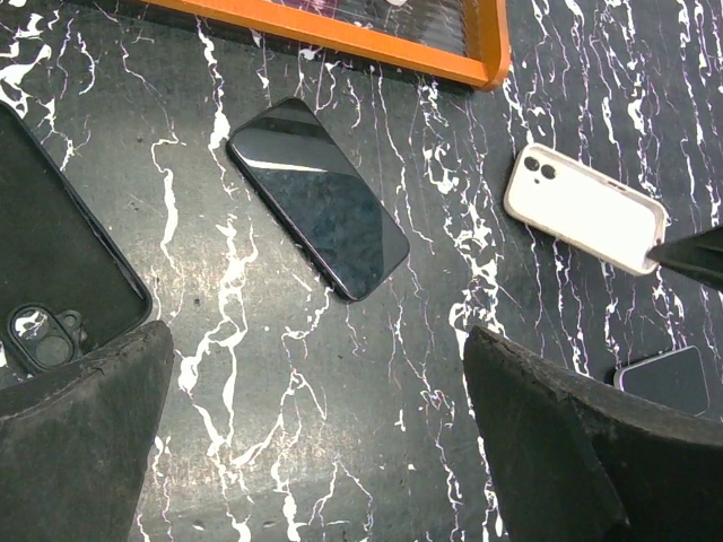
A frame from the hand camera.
Query: What's the range from the camera to the point at x=83, y=68?
Result: It's 28.6 cm away.
Query: From this vantage point, how far off is the point at x=555, y=344?
Result: I'd say 45.6 cm.
Query: From the camera, how far is the point at x=690, y=274?
Result: Somewhere near 43.6 cm.
Query: How far back from the lens is the point at x=624, y=59?
Result: 57.9 cm or so.
